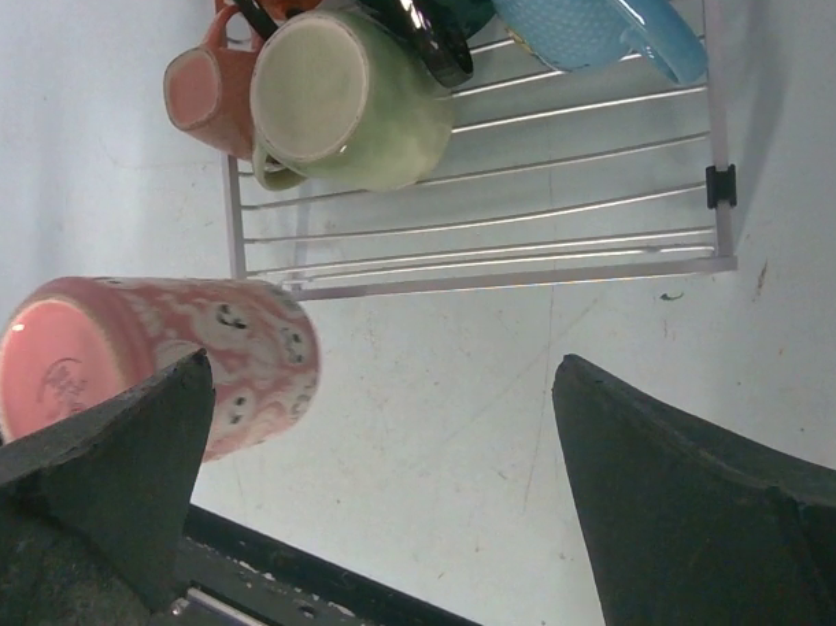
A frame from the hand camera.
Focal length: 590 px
To increase the gap between the pink patterned cup at [99, 330] and the green cup at [348, 102] by moving only the pink patterned cup at [99, 330], do I sweep it left or right in the image?
Answer:
left
Which sideways nudge to the pink patterned cup at [99, 330] is the risky one with the green cup at [348, 102] nearby, right or left from the camera's view?
Answer:
right
In a per-half count of items, which half's total, right or left, does the blue cup at [587, 15] add to?
Answer:
right
